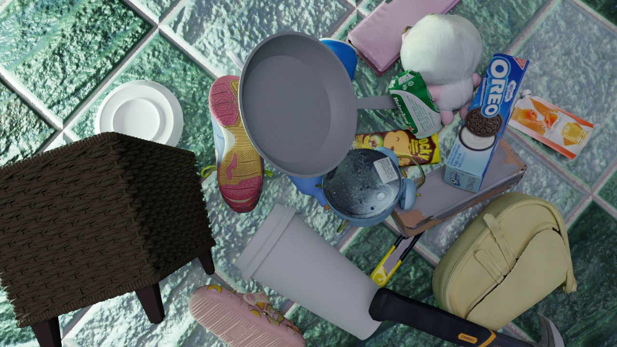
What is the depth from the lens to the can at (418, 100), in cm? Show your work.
Edges: (399, 73), (431, 135)
Real span parallel to the image plane ≈ 10.8 cm
Span in the image = √((431 - 399)² + (135 - 73)²) = 70 px
Focal length ≈ 440 px
Depth = focal length · real span / span in the image = 440 · 10.8 / 70 = 67.9 cm
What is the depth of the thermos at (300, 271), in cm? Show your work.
Edges: (254, 235), (380, 324)
Real span parallel to the image plane ≈ 23.5 cm
Span in the image = √((380 - 254)² + (324 - 235)²) = 154 px
Depth = focal length · real span / span in the image = 440 · 23.5 / 154 = 67.1 cm
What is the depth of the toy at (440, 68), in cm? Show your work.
Edges: (444, 14), (444, 125)
Real span parallel to the image plane ≈ 17.8 cm
Span in the image = 125 - 14 = 111 px
Depth = focal length · real span / span in the image = 440 · 17.8 / 111 = 70.6 cm
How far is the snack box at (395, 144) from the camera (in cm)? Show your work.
Edges: (352, 148), (438, 141)
Real span parallel to the image plane ≈ 14.3 cm
Span in the image = √((438 - 352)² + (148 - 141)²) = 86 px
Depth = focal length · real span / span in the image = 440 · 14.3 / 86 = 73.2 cm
